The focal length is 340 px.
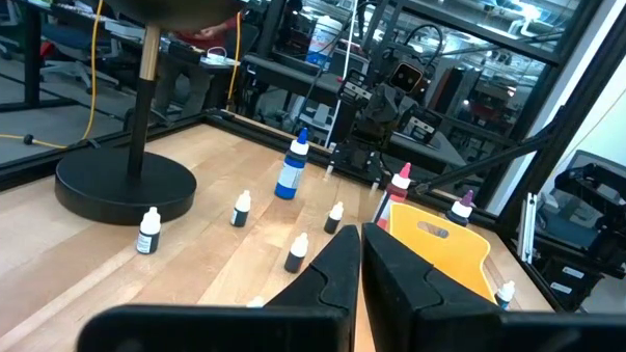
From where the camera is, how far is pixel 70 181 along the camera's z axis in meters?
0.36

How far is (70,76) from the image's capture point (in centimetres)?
263.2

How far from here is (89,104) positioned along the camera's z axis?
2.34 metres

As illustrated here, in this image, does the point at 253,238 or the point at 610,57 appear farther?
the point at 610,57

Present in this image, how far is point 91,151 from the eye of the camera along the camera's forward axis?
43.1 centimetres

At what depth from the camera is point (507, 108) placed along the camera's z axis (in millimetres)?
2761

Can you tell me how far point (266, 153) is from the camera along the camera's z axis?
0.73 meters

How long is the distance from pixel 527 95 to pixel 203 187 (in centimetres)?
298.0

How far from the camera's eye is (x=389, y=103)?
1.779ft

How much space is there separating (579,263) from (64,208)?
0.96 metres

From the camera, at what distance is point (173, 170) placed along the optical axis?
45.6 cm

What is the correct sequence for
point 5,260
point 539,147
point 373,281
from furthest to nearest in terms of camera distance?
point 539,147 > point 5,260 > point 373,281

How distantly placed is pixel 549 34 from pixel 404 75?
2.47m

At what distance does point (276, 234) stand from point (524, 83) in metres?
2.96

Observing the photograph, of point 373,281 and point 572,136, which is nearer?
point 373,281

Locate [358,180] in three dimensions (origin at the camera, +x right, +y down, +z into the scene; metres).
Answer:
(0.103, 0.009, 0.756)

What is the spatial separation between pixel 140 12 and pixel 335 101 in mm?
804

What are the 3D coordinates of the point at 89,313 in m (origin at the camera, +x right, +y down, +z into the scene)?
(-0.172, 0.106, 0.259)

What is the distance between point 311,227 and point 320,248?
4.9 centimetres

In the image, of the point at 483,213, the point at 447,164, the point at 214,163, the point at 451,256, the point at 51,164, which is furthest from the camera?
the point at 447,164

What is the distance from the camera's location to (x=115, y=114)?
228.8cm

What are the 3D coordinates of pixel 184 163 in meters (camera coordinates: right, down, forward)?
(-0.208, -0.020, 0.546)

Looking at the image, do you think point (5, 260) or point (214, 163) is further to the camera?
point (214, 163)
